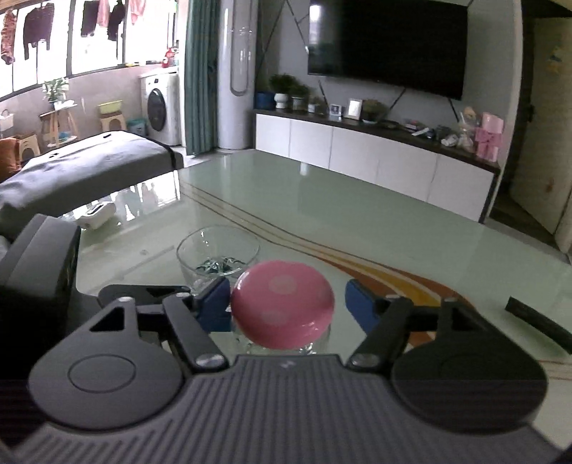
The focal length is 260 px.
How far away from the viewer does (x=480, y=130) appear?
4.285 ft

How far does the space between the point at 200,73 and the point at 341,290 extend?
2.295m

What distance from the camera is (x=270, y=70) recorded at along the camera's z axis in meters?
2.218

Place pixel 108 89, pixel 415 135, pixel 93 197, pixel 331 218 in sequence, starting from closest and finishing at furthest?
pixel 331 218 → pixel 93 197 → pixel 415 135 → pixel 108 89

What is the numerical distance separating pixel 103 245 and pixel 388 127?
182.8cm

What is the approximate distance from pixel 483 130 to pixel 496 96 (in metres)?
0.302

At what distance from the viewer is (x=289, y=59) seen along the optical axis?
2.060 m

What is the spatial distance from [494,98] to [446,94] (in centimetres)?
37.6

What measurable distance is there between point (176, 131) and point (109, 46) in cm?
153.8

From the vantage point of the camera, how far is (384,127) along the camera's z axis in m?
1.716

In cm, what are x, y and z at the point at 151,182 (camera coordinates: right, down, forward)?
(-33.4, -9.2, 59.2)

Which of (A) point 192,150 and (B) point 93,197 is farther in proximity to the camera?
(A) point 192,150

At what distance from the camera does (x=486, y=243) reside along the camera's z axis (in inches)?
17.29

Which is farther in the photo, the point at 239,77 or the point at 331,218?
the point at 239,77

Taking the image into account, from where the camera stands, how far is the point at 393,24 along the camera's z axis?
1362mm

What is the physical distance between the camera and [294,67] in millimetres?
2065

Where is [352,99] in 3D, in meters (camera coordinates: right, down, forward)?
(0.506, -0.941, 1.890)

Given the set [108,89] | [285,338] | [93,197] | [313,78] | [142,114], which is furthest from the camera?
[142,114]

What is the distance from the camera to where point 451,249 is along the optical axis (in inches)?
16.53

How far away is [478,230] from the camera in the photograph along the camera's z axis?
489mm

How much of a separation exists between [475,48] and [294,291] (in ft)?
6.612

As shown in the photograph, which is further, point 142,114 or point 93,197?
point 142,114

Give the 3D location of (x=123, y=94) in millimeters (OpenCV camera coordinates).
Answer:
(-1995, -1532, 2535)
